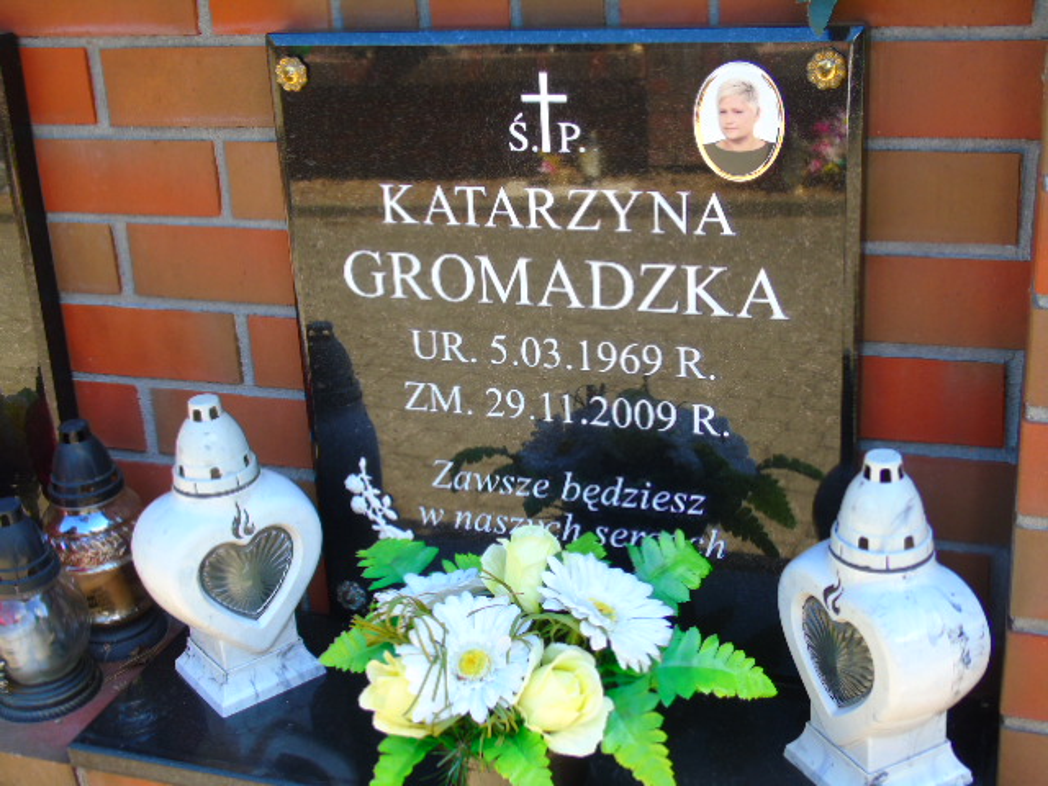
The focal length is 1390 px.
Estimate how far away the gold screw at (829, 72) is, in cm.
95.6
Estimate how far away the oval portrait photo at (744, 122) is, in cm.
99.1
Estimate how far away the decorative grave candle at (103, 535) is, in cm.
128.6
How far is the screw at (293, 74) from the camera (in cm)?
110.1
